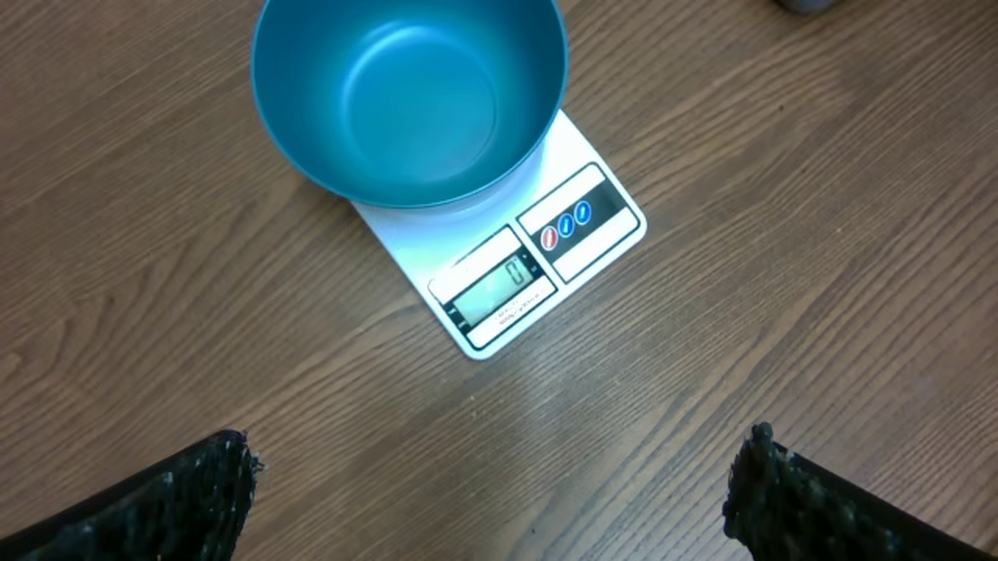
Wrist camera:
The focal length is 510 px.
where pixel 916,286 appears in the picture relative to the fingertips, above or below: above
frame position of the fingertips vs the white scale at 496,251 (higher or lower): lower
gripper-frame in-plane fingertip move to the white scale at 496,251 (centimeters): left: 0.3 / down: 5.8
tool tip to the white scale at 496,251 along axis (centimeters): 24.0
